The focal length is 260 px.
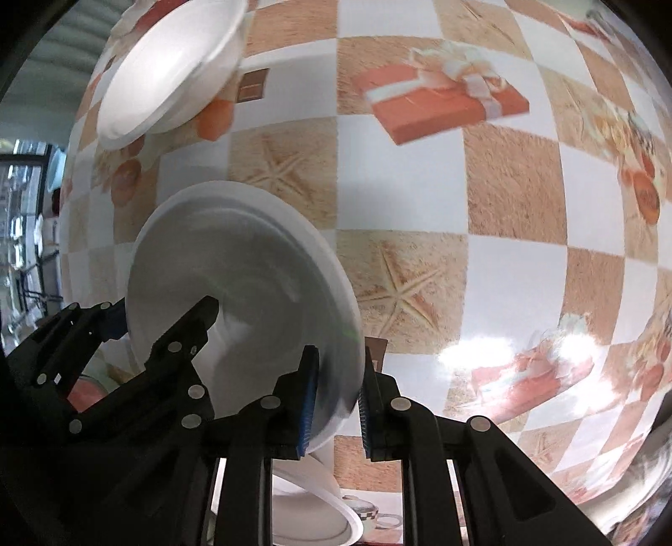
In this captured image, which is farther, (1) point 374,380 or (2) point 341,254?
(2) point 341,254

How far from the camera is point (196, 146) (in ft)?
0.392

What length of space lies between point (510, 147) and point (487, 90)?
0.034m

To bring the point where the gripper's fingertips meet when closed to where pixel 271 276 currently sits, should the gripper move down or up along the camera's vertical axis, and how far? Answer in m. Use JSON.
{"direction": "up", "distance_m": 0.040}

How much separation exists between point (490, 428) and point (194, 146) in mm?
190

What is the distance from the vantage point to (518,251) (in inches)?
3.91

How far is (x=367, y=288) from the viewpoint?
11.5cm

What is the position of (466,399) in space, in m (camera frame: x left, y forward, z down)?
(-0.067, 0.115, 0.060)

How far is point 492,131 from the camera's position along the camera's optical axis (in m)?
0.092

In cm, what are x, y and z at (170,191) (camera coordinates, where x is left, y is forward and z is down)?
(10.2, 12.7, -5.7)

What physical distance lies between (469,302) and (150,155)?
8.34 inches

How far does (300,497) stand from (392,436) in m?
0.150

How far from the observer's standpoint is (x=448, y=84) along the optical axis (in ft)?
0.301

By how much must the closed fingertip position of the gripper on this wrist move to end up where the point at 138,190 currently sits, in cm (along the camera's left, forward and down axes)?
(13.9, 0.2, -10.1)

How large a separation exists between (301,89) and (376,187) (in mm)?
68

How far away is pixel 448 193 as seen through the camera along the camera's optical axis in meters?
0.102

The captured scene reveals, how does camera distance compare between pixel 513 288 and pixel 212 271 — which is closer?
pixel 513 288

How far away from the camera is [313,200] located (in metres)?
0.113

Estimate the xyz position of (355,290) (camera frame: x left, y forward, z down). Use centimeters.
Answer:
(-0.8, 11.6, 0.3)

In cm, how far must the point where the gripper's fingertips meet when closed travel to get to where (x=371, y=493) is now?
11.0

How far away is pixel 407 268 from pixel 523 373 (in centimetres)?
8.8

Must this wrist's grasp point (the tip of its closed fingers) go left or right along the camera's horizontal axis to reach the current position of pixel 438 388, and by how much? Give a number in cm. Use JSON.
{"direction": "right", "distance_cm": 4.9}

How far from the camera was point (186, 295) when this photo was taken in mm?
132

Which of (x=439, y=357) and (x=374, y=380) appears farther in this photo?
(x=439, y=357)

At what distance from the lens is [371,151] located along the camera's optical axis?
105mm
